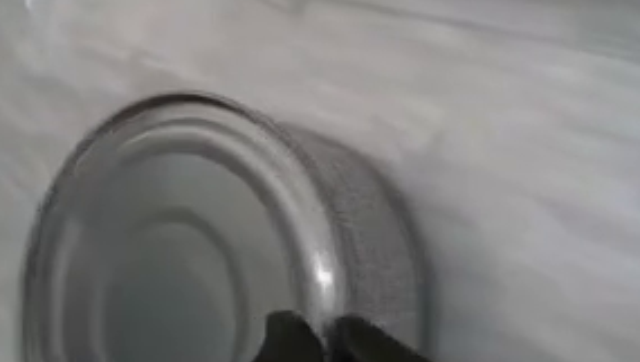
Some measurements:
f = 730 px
The image puts point x=593, y=225 at a depth of five inches.
Seen from the camera, point x=295, y=3 lies at a depth of seven inches.
The real-world distance between point x=295, y=3 and point x=427, y=347 is approximately three inches.
When point x=151, y=23 and point x=488, y=194 are compared by camera distance, the farther is point x=151, y=23.
Along the camera's viewing axis, point x=409, y=7 is six inches out.
The z-distance from the camera to point x=427, y=347 is six inches.
